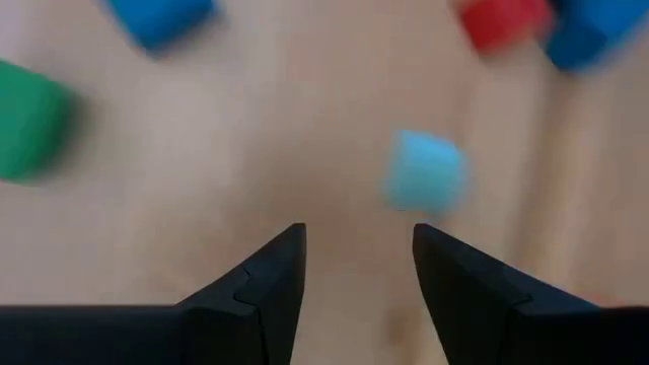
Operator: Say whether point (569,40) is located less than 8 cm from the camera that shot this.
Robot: nope
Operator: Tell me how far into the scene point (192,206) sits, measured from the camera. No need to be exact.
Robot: 14 cm
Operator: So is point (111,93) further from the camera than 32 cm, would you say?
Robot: nope
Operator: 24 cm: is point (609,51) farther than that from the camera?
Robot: nope
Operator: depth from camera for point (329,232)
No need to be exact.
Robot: 15 cm
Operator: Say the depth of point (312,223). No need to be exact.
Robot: 15 cm
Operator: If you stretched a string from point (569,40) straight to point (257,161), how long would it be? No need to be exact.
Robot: 16 cm
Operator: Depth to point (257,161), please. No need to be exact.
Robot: 15 cm
